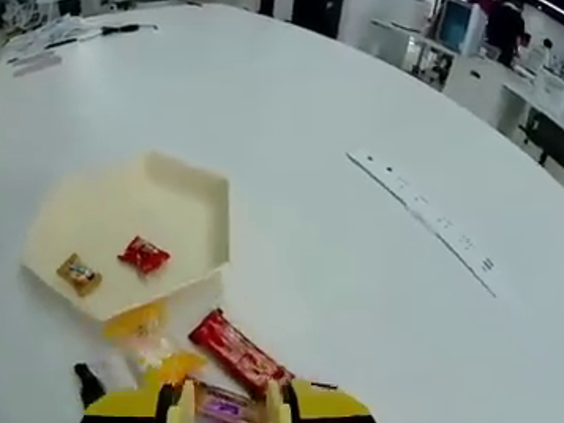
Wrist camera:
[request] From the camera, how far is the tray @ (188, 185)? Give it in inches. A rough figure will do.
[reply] Depth: 14 inches.
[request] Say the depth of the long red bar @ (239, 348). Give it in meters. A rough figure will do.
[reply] Roughly 0.24 meters.
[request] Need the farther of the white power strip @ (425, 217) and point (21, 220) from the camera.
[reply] Looks like the white power strip @ (425, 217).
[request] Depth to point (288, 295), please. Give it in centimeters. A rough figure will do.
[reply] Estimated at 29 centimeters.
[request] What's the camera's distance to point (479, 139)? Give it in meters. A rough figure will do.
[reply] 0.69 meters or so.
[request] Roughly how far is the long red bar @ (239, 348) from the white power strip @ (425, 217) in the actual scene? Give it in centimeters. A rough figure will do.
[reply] It's about 31 centimeters.
